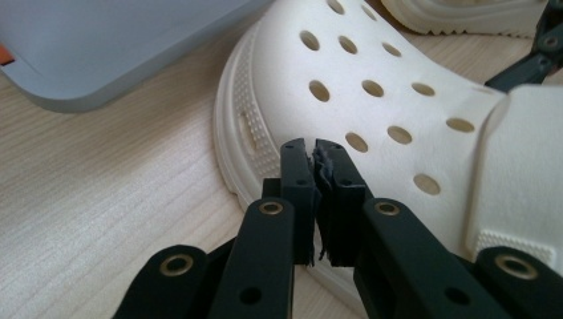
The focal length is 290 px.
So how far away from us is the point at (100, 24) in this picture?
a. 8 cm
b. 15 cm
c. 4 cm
b
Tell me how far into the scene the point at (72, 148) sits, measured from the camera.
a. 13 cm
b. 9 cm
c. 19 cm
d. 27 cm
a
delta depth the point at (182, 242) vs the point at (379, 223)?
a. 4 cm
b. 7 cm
b
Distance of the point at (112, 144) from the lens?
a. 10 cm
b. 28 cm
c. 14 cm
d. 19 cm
c
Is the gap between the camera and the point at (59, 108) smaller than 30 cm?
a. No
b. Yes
b
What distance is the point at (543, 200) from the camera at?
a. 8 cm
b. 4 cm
a
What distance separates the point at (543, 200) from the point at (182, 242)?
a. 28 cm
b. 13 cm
b
